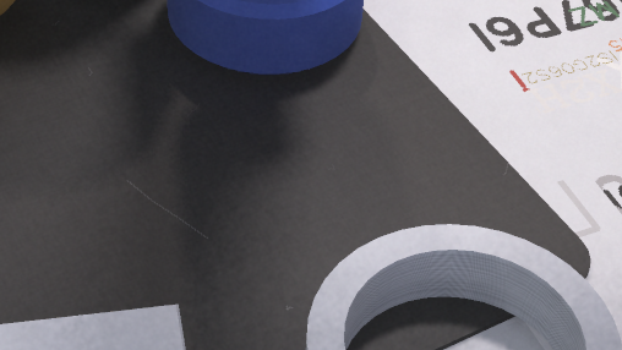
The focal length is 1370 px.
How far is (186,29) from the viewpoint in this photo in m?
0.539

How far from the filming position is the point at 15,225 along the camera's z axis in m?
0.479

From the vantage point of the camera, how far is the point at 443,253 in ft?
1.474

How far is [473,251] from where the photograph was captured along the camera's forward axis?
1.471 ft

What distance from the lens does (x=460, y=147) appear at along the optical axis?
519 millimetres

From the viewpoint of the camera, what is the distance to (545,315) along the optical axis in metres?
0.448

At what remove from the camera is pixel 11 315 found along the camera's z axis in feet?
1.478

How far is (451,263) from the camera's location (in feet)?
1.487
